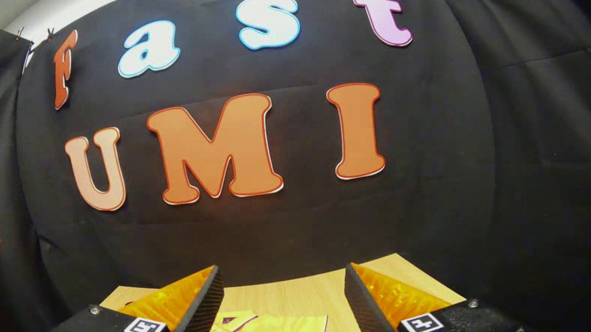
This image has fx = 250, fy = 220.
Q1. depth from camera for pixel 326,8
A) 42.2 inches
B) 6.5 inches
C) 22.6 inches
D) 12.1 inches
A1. C

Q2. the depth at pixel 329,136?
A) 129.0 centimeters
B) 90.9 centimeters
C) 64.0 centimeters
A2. C

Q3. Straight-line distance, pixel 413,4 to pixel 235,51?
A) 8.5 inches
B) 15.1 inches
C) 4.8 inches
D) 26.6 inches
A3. D

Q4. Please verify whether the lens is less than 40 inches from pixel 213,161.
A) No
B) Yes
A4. B

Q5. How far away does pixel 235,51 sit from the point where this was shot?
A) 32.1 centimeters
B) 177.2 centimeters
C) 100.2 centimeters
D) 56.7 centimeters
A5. D

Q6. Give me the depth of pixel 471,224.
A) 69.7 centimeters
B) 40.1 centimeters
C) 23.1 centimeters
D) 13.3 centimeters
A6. A

